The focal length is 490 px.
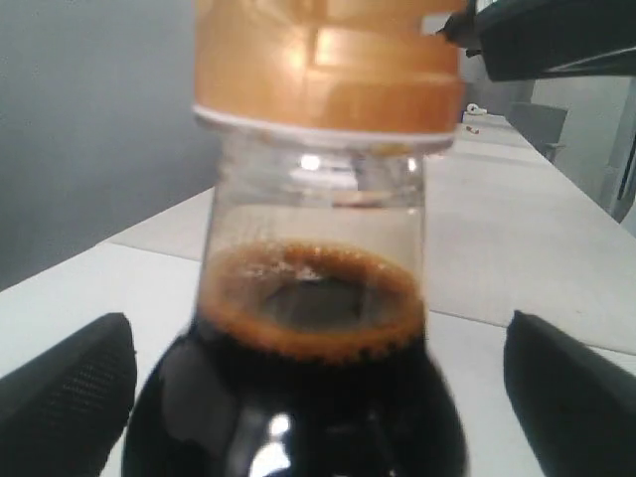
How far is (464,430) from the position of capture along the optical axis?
12.39 inches

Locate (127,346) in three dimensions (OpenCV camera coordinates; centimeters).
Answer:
(-4.4, 3.0, 11.5)

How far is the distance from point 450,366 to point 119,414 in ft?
1.050

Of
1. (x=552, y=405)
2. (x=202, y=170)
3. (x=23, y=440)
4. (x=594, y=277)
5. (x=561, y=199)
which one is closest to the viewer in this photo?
(x=23, y=440)

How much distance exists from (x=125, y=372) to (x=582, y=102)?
329.7cm

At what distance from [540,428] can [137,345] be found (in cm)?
33.0

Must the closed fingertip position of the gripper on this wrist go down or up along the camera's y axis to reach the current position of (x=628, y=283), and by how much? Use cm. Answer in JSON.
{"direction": "down", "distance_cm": 4.8}

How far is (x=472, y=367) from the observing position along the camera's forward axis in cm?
38.5

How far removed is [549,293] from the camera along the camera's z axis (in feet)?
1.770

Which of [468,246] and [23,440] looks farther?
[468,246]

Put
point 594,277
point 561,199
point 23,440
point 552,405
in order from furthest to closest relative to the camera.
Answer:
point 561,199 > point 594,277 > point 552,405 > point 23,440

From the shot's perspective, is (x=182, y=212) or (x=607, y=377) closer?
(x=607, y=377)

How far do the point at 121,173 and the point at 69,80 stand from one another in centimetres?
22.6

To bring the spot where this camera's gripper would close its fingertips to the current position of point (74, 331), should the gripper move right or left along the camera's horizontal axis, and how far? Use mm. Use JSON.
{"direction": "left", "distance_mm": 191}

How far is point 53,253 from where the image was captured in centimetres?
94.2

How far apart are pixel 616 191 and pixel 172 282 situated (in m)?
2.301

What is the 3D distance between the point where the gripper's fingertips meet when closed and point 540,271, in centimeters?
55.0

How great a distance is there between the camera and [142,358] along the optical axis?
1.180ft

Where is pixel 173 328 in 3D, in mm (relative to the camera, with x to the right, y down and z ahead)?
(-116, 91, 400)

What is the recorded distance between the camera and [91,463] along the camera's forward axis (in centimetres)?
10.0

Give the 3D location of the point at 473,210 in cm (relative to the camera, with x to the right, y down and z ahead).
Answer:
(27.1, -1.1, 84.6)

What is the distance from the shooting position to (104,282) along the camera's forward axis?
0.467 meters

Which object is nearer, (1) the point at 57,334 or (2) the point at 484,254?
(1) the point at 57,334

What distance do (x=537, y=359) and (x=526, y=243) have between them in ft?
2.085

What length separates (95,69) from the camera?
91.5cm

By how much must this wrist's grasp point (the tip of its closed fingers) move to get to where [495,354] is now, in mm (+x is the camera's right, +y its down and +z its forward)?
(146, 82, 287)

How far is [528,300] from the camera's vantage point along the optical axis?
516 mm
